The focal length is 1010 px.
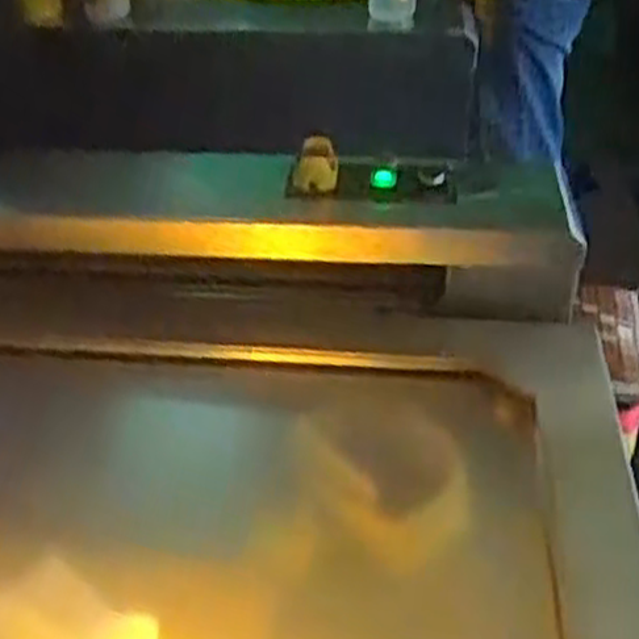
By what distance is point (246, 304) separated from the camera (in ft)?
3.32

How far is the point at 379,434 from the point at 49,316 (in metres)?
0.38

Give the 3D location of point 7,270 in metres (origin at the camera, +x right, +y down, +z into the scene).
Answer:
(-0.341, -0.054, 1.080)

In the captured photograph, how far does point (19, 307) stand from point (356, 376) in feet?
1.23

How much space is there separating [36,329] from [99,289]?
82 millimetres

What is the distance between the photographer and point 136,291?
1.04 metres

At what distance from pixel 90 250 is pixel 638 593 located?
2.323 ft

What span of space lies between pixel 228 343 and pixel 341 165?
0.749 ft

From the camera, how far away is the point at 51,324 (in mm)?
1081

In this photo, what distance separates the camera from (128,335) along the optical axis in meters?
1.04

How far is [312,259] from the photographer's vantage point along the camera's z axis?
1067 mm

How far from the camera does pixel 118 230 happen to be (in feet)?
3.46

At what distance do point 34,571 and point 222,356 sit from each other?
10.94 inches

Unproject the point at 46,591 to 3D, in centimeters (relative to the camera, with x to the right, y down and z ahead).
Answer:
(-25.1, 25.0, 92.2)

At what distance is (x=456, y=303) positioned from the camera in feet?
3.71

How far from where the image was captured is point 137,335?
104.0cm

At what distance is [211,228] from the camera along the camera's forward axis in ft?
3.44

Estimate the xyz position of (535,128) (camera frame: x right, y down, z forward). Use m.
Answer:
(0.493, -0.438, 2.331)
